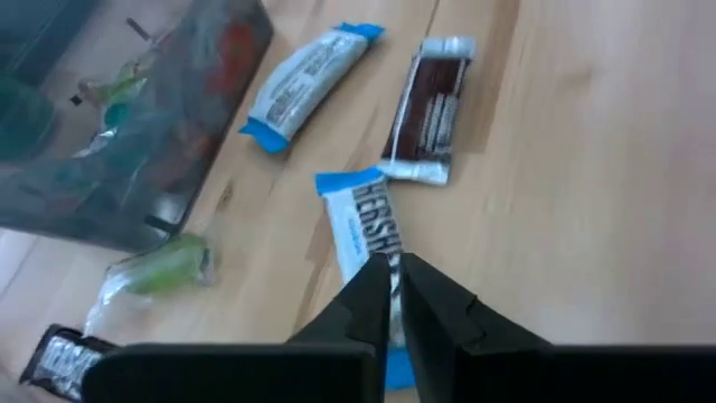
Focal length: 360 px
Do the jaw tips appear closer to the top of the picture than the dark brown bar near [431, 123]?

no

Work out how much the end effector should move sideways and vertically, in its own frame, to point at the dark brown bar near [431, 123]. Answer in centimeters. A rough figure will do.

right 2 cm, up 3 cm

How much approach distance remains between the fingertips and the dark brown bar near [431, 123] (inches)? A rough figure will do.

3 in

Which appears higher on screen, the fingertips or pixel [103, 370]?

the fingertips

